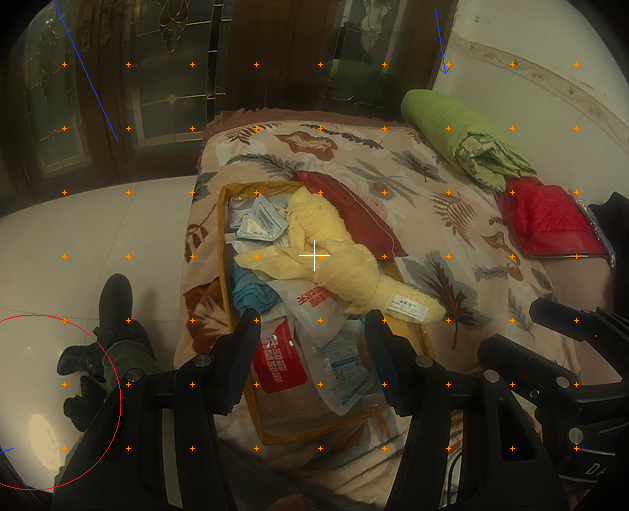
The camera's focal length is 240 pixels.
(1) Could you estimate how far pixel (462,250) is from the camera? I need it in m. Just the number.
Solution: 0.389
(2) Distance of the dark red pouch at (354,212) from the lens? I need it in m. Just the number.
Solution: 0.255
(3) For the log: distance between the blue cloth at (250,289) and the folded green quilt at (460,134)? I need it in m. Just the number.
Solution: 0.611
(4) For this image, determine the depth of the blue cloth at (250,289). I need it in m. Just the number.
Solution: 0.207
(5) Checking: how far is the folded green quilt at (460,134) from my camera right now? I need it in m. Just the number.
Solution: 0.472
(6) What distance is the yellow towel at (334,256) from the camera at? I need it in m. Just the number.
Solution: 0.199
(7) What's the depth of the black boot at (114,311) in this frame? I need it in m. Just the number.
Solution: 0.410
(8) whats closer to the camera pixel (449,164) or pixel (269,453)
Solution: pixel (269,453)
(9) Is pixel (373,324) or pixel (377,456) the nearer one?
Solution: pixel (373,324)
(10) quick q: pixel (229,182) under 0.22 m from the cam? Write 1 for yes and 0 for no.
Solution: 0
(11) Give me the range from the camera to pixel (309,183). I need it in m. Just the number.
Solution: 0.293
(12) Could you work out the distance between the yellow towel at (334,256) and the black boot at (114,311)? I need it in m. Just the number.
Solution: 0.530
